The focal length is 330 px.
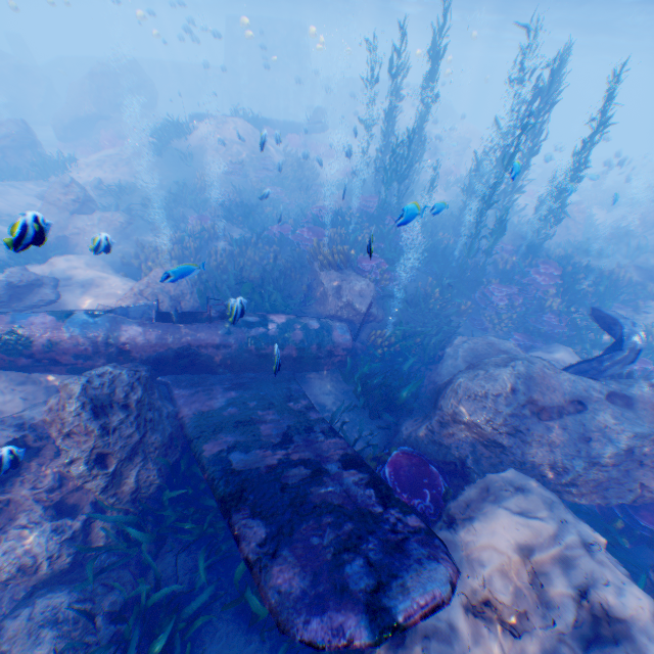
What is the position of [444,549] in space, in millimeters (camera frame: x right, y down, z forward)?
(1189, 2258, 3322)

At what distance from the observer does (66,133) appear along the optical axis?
77.4 ft

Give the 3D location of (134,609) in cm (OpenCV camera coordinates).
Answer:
(-248, 363, 420)

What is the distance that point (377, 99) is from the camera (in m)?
39.0

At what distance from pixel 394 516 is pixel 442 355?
6.87 meters

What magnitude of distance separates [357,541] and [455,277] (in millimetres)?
11662

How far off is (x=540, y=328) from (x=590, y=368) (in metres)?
3.98

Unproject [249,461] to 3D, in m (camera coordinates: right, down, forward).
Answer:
(-1.17, 2.04, 4.96)

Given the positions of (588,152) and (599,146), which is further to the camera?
(599,146)

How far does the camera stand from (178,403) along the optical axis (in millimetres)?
6551

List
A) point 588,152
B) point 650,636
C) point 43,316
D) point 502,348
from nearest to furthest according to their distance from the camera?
point 650,636 < point 43,316 < point 502,348 < point 588,152

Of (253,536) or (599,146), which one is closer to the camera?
(253,536)

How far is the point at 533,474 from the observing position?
19.8ft

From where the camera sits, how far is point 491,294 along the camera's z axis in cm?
1232

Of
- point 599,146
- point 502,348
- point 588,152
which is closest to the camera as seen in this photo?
point 502,348

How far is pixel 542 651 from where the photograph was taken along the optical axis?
3.78m

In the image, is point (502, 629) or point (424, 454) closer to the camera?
point (502, 629)

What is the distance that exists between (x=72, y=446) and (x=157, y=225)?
11687 mm

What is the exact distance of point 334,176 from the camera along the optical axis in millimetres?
25203

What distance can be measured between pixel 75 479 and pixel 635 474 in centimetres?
979

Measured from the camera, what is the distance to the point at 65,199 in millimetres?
12297

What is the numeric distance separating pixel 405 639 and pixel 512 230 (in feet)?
63.6

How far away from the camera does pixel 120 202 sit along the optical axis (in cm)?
1631
